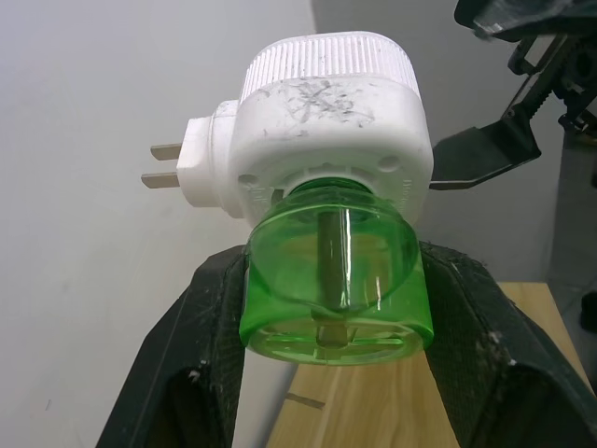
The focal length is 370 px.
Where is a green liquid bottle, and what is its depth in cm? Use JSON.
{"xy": [322, 319], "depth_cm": 6.6}
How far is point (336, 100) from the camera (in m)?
0.081
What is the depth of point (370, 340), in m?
0.075
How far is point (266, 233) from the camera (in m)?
0.077
